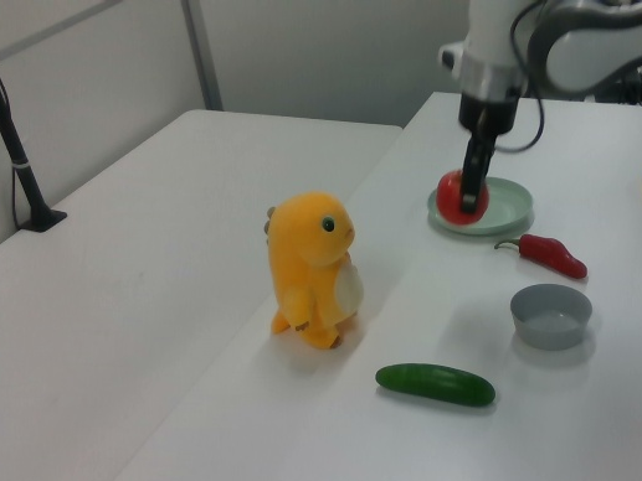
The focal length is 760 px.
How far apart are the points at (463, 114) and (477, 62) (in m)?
0.083
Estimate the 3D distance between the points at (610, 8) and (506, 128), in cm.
20.4
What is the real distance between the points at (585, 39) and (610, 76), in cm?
5.2
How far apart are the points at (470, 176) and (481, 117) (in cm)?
7.8
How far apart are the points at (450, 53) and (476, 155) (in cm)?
13.5
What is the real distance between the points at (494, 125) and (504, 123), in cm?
1.4
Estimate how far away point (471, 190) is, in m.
1.020
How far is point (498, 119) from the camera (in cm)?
97.2
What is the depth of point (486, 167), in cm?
102.5
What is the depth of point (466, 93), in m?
0.982
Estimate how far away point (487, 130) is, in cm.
98.2
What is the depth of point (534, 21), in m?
0.890
